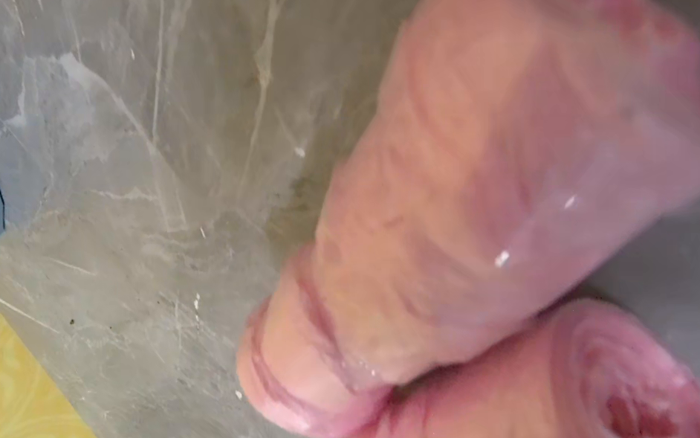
- Quick one: depth of the point at [229, 302] (inches)?
- 7.0 inches.
- Depth to the point at [474, 216], please. Use inches.
- 2.8 inches.
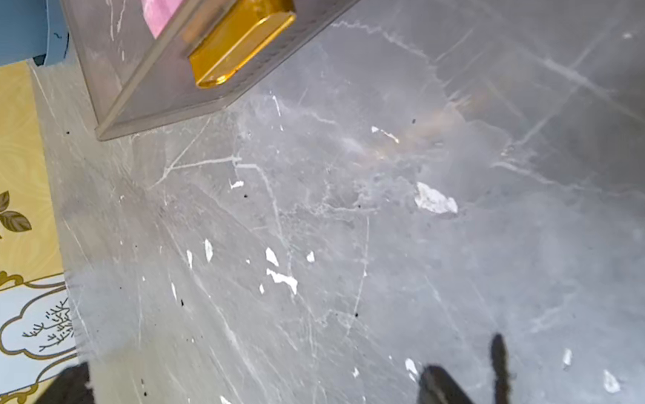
- Quick one: depth of the point at [411, 140] (inches)?
- 6.6 inches.
- Depth to the point at [173, 299], please. Use inches.
- 13.8 inches.
